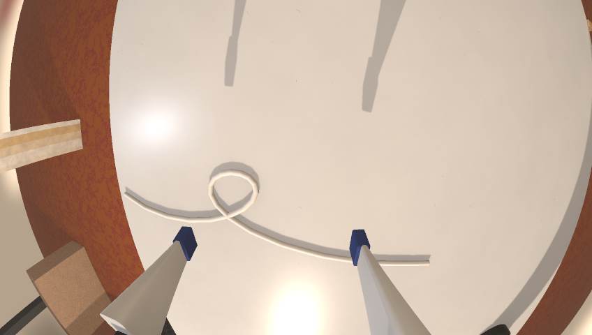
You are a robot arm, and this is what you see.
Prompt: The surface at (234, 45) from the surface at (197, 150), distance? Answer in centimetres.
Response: 9.0 cm

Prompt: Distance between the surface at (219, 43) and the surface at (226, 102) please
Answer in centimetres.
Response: 4.9 cm

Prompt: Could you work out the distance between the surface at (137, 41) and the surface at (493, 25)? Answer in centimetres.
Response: 33.1 cm

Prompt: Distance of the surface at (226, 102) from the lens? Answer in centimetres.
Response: 16.4 cm

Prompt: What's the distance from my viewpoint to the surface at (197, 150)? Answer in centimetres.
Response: 17.6 cm

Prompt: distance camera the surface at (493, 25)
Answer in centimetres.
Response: 11.5 cm

